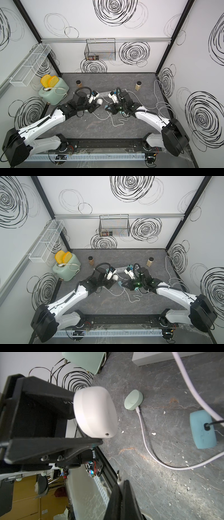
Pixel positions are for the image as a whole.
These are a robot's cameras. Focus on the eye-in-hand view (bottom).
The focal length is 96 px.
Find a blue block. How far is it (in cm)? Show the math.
Position in the image: (203, 429)
Edge pixels: (199, 410), (206, 448)
Span in the image = √((206 − 199)² + (448 − 410)²) = 39 px
Real span ≈ 6.4 cm
Distance = focal length × real span ÷ span in the image = 96 × 6.4 ÷ 39 = 15.8 cm
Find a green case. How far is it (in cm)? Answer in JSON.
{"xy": [133, 399], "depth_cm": 28.6}
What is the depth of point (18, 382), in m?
0.091
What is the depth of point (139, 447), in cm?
28.3
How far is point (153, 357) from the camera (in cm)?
26.1
